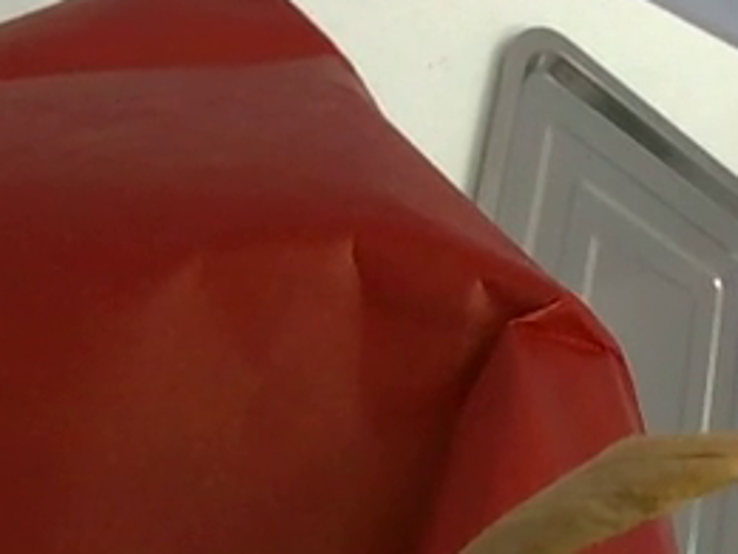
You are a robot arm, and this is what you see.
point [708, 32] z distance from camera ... 27.8 inches.
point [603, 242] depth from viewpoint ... 23.2 inches.
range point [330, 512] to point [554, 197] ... 17.0 inches.
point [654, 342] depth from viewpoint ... 23.4 inches.
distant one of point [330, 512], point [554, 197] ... Point [554, 197].
